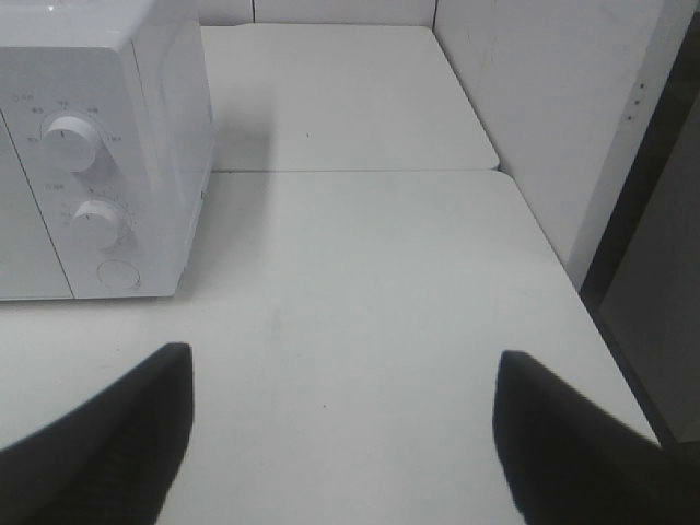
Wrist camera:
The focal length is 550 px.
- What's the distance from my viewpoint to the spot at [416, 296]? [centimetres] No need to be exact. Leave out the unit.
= 54
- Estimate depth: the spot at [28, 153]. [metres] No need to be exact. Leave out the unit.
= 0.40
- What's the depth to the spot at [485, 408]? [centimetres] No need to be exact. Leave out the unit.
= 44
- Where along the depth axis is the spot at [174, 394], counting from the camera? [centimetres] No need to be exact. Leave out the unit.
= 10
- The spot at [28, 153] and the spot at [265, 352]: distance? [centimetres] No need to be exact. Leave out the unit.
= 24
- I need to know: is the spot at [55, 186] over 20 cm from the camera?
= yep
